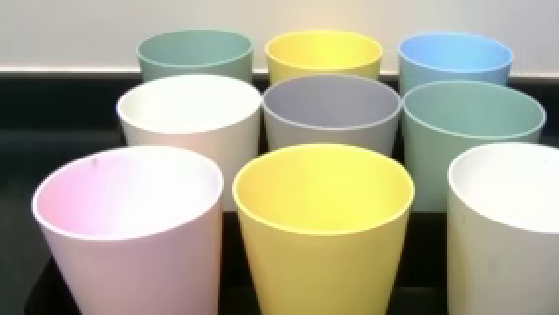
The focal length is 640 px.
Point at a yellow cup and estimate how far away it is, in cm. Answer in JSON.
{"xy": [325, 193], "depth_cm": 29.4}
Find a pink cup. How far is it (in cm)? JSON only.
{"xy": [128, 209], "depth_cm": 28.1}
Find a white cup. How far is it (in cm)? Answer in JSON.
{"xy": [536, 203], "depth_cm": 29.4}
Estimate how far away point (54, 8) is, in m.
0.448
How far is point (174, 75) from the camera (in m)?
0.379
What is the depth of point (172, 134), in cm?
30.7
